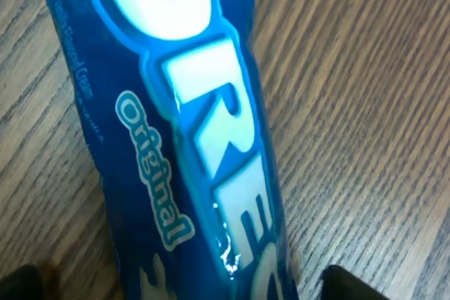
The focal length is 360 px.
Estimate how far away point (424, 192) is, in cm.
10.8
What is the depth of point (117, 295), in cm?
10.4
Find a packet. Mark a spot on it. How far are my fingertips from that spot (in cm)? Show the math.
Where the fingertips would meet: pixel (171, 285), depth ≈ 9.5 cm
Packet: pixel (153, 16), depth ≈ 6.4 cm
Forward = object depth - fingertip depth = 6.4 - 9.5 = -3.1 cm
Right of the fingertips ≈ -0.3 cm
Down from the fingertips ≈ -5.9 cm
Straight-line distance = sqrt(forward^2 + right^2 + down^2) = sqrt((-3.1)^2 + (-0.3)^2 + (-5.9)^2) = 6.7 cm
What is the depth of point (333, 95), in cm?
10.7
